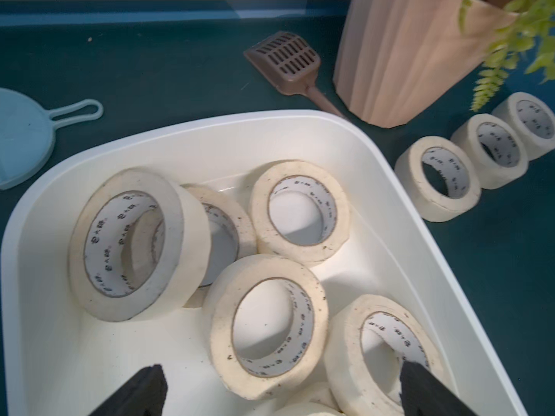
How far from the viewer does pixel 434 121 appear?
424mm

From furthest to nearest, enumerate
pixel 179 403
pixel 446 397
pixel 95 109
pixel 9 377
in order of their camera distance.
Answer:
pixel 95 109 > pixel 179 403 > pixel 9 377 > pixel 446 397

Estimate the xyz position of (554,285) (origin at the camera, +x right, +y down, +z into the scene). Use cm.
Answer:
(41.0, 10.6, 36.7)

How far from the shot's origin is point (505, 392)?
0.690 ft

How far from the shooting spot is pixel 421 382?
0.074 meters

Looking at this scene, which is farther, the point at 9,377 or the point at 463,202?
the point at 463,202

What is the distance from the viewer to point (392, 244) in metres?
0.277

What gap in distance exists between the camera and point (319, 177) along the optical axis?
298mm

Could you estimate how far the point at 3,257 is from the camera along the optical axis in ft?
0.545

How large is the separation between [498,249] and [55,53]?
0.636 meters

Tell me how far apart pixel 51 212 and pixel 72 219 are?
0.76 inches

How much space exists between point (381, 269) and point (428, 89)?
228mm

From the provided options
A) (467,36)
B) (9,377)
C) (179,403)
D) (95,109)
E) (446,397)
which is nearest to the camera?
(446,397)

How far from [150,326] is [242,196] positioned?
150 millimetres

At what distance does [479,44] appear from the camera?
0.885 ft

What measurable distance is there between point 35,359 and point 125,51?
0.335 m

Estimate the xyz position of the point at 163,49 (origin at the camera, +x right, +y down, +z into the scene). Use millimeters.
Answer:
(-153, -200, 358)

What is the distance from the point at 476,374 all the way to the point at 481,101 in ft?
0.815

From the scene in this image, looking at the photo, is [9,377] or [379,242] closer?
[9,377]

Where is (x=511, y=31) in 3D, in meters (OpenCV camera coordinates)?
(0.223, -0.157, 0.242)

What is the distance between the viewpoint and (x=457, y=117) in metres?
0.438

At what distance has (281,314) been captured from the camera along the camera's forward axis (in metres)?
0.274

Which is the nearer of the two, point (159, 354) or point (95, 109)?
point (159, 354)
